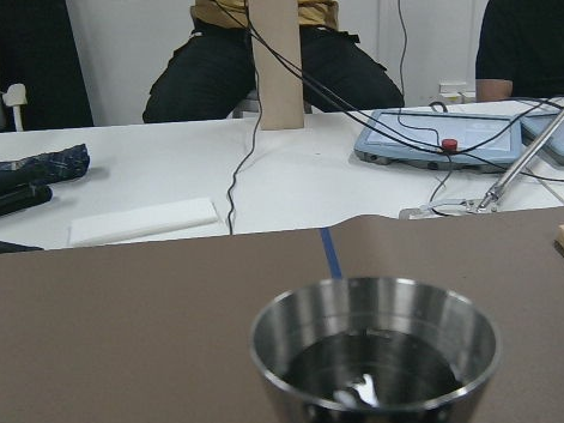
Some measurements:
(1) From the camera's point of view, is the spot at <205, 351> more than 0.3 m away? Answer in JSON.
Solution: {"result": true}
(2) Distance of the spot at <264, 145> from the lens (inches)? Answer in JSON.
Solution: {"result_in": 43.9}
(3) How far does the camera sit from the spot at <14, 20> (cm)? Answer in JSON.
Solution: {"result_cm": 210.6}
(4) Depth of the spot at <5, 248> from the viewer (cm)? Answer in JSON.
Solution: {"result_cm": 76.3}
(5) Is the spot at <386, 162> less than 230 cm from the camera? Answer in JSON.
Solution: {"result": true}
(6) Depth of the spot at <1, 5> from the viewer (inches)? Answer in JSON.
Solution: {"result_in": 81.7}
